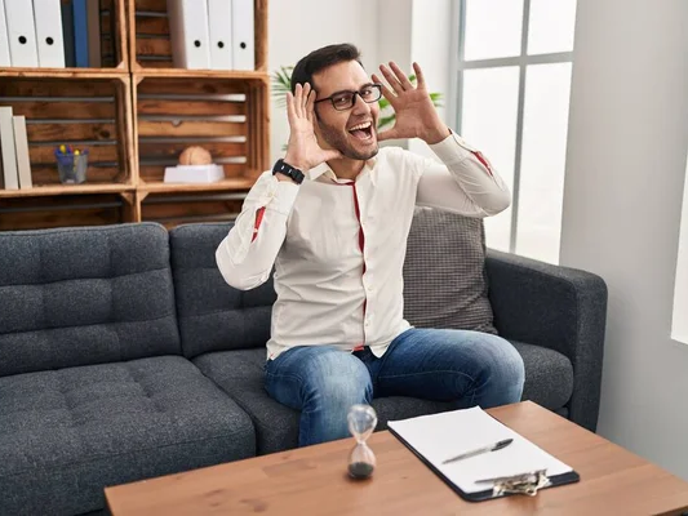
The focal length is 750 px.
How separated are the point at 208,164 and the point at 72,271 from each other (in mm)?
1047

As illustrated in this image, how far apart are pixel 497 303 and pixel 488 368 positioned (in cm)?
70

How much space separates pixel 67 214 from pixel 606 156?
81.3 inches

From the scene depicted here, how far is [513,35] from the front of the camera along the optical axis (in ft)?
9.66

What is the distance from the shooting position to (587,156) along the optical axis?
7.84 feet

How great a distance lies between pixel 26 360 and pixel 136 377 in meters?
0.32

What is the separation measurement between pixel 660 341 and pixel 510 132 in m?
1.11

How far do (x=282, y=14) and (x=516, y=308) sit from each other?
164 centimetres

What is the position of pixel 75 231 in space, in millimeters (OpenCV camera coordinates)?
(-778, -77, 2168)

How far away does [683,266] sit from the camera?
2112mm

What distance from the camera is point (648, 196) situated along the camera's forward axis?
7.17 ft

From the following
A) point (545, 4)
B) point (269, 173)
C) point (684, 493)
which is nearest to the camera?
point (684, 493)

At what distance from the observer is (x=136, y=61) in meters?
2.82

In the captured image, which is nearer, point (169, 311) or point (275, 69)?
point (169, 311)

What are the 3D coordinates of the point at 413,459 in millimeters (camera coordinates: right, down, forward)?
(123, 356, 1332)

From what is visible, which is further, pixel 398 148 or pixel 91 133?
pixel 91 133

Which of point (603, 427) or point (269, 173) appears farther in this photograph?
point (603, 427)

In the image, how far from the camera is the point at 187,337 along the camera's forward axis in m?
2.27

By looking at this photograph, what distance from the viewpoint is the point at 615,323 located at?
2334 millimetres

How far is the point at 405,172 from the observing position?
6.51 feet

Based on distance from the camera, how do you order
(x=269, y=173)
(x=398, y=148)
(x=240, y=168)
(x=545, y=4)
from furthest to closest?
(x=240, y=168) → (x=545, y=4) → (x=398, y=148) → (x=269, y=173)

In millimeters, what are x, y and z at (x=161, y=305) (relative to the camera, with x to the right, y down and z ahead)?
(-540, 140, 2224)

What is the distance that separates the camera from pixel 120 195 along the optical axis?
2.95m
